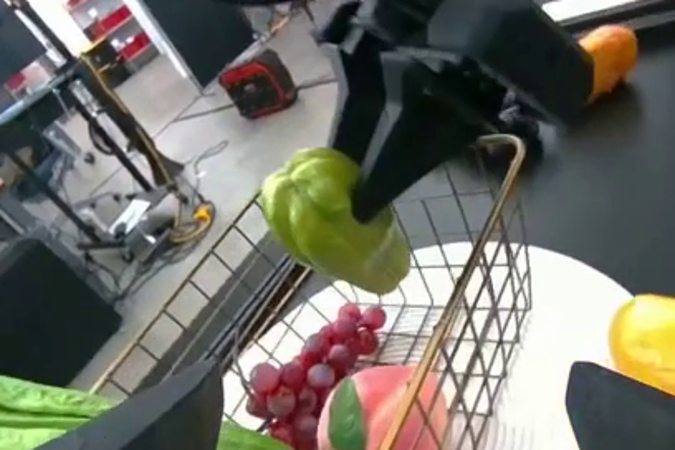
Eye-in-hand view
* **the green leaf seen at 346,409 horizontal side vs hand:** left
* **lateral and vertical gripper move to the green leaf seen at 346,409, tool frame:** left by 1.2 cm; down by 10.2 cm
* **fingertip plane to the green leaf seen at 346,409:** 15.3 cm
